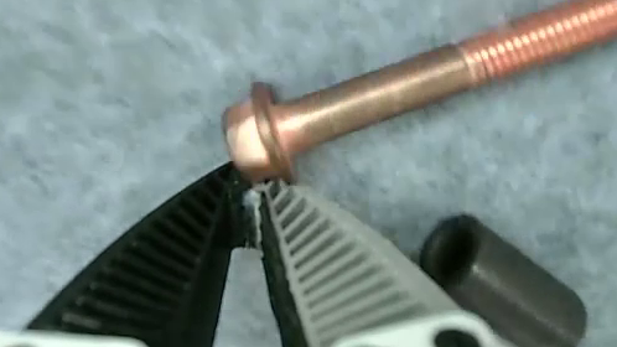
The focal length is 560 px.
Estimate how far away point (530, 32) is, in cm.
10.1
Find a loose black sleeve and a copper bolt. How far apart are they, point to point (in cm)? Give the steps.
Loose black sleeve: at (503, 284), depth ≈ 11.7 cm
Copper bolt: at (404, 86), depth ≈ 10.4 cm
Offset across the image ≈ 4.7 cm
Depth offset = 11.7 − 10.4 = 1.3 cm
Distance = √(offset across the image² + depth offset²) = √(4.7² + 1.3²) = 4.9 cm
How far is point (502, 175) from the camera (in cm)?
12.1
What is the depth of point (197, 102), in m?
0.114
